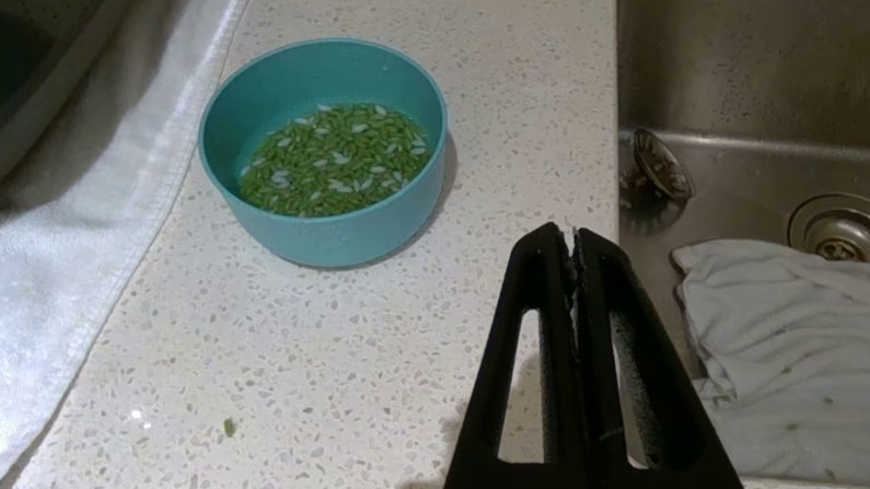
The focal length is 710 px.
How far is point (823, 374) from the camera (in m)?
0.554
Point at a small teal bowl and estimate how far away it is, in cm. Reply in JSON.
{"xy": [311, 73], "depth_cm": 35.9}
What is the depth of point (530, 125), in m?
0.397
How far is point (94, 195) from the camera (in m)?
0.370
